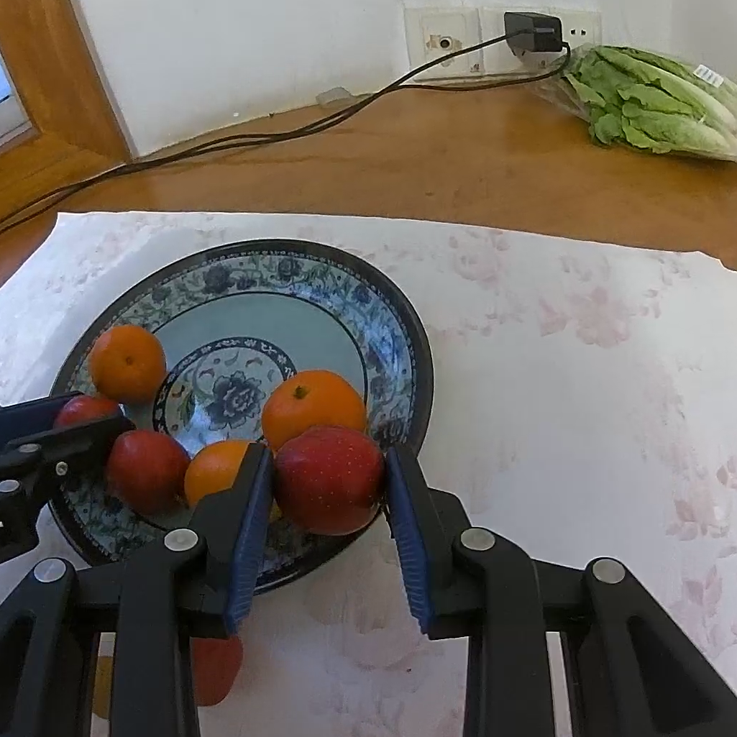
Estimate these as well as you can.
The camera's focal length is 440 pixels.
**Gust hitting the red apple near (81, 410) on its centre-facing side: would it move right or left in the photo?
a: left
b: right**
a

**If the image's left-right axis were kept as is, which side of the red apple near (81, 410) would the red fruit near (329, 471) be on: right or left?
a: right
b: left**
a

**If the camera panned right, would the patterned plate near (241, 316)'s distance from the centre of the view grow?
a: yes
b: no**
a

